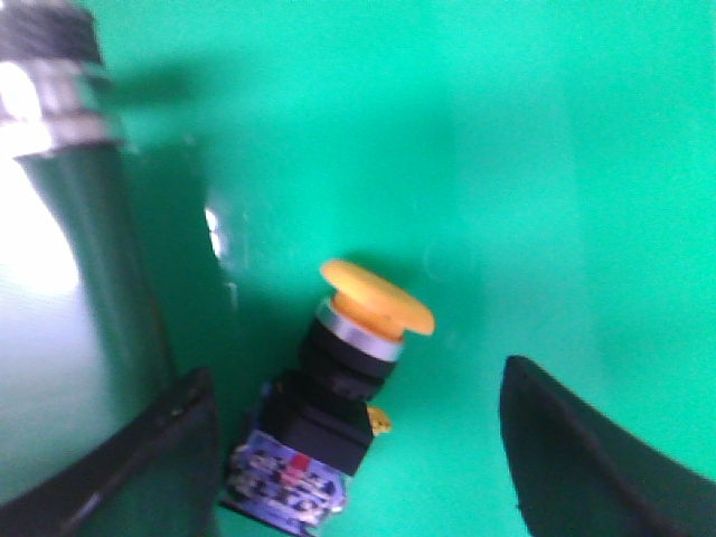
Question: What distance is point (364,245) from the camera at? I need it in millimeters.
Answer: 172 mm.

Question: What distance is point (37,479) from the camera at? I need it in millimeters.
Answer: 118 mm.

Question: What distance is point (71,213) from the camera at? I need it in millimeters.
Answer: 112 mm.

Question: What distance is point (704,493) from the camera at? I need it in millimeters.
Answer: 68 mm.

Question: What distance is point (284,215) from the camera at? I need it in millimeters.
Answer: 168 mm.

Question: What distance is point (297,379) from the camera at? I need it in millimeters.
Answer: 156 mm.

